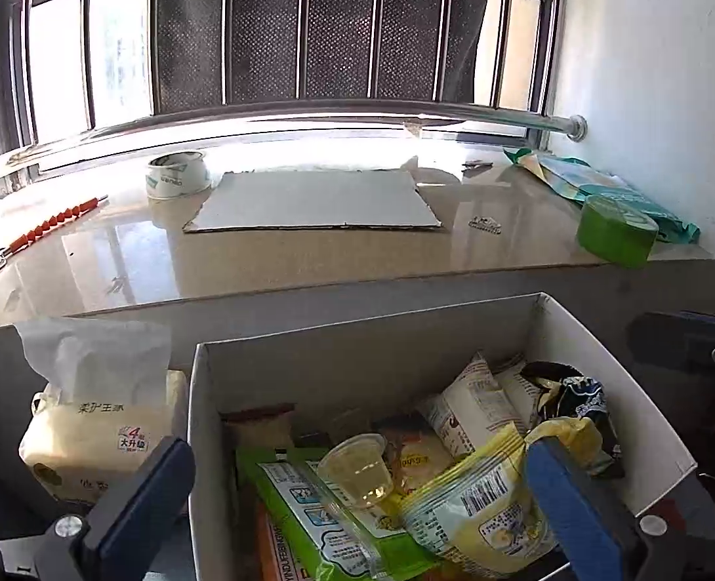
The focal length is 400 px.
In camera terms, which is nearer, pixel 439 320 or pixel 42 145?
pixel 439 320

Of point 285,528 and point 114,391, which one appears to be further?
point 114,391

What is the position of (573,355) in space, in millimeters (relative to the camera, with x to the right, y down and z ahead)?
(178, 51, 295)

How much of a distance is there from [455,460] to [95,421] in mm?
265

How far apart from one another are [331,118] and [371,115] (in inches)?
2.82

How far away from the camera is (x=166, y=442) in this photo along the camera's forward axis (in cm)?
9.8

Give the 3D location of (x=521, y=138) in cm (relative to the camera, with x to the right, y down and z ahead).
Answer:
(40.5, -38.7, 90.3)

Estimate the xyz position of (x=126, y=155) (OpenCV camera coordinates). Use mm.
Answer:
(-442, -267, 654)

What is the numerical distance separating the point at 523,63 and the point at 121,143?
2.745 feet

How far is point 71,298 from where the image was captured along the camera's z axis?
0.299 m

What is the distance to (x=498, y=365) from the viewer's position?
0.350 metres

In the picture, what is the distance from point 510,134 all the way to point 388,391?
798 mm

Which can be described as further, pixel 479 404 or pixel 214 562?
pixel 479 404

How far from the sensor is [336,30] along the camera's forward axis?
59.3cm

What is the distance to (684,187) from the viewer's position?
525 mm

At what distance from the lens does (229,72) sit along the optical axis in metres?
0.593

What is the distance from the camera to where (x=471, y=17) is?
2.018 ft

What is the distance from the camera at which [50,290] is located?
30.8cm

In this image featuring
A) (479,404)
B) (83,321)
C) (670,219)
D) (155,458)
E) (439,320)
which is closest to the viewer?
(155,458)

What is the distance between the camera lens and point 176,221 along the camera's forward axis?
0.430 meters

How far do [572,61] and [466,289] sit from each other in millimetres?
765

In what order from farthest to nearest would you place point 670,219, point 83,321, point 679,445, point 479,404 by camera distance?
1. point 670,219
2. point 479,404
3. point 83,321
4. point 679,445

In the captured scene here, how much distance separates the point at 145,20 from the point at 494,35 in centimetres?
63.4
